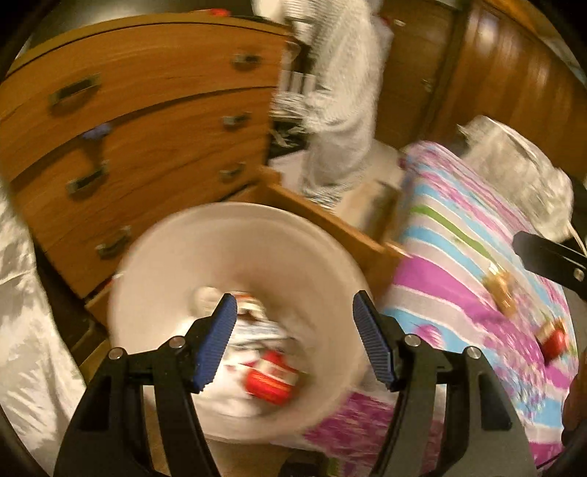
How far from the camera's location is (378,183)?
1.582 meters

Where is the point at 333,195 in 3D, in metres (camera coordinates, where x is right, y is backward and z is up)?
(0.210, -1.233, 0.270)

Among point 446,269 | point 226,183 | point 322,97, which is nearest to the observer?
point 446,269

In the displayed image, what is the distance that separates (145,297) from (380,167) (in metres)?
1.984

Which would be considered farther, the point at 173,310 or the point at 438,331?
the point at 173,310

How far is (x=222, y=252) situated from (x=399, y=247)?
9.12 inches

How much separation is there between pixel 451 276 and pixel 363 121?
129.2cm

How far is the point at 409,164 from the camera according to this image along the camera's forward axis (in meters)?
0.832

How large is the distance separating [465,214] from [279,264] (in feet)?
1.748

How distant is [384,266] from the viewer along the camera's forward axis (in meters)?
0.266

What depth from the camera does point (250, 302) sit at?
30.6 cm

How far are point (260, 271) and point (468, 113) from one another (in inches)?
83.41

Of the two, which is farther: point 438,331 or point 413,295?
point 413,295

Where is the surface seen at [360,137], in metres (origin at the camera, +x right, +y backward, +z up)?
(0.420, -1.298, 0.684)

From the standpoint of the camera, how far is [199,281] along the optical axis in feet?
1.002

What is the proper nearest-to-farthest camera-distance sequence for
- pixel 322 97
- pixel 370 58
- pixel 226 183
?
pixel 226 183, pixel 322 97, pixel 370 58

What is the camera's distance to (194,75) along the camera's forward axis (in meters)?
0.351

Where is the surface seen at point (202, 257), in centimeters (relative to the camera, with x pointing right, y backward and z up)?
(-12.5, -28.6, -1.8)

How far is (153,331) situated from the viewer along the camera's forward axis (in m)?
0.222

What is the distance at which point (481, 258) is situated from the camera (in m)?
0.366

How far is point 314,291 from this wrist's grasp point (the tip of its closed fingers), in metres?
0.144

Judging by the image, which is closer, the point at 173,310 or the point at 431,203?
the point at 173,310

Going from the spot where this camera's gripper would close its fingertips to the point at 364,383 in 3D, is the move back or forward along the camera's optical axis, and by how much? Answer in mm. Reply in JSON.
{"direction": "forward", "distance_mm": 55}

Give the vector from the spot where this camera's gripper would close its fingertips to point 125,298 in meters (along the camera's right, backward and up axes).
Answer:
(-0.160, -0.033, -0.016)

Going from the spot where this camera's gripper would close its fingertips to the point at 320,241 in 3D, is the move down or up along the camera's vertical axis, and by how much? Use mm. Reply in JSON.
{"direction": "up", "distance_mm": 37}

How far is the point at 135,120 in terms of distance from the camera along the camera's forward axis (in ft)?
1.017

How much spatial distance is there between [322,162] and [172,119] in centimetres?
78.3
